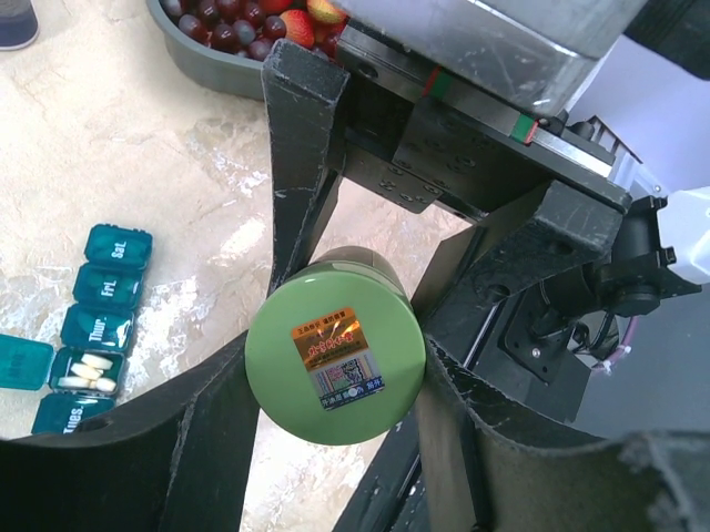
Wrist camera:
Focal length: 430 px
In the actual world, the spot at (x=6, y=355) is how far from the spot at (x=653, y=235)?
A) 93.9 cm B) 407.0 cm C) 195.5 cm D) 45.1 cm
D
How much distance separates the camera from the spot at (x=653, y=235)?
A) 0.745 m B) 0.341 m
B
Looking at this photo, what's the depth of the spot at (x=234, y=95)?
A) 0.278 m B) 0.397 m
B
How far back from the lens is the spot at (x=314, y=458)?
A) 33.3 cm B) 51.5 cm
A
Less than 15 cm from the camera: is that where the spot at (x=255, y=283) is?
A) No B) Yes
A
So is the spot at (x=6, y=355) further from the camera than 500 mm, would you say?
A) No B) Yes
A
